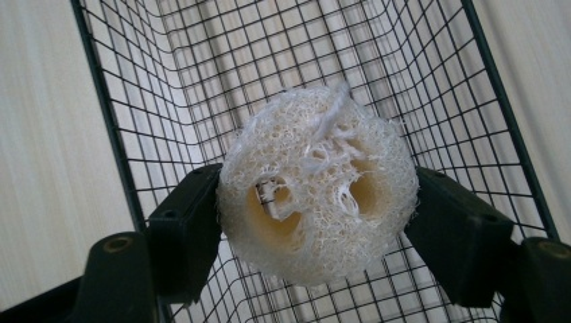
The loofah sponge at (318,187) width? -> 4.8 centimetres.
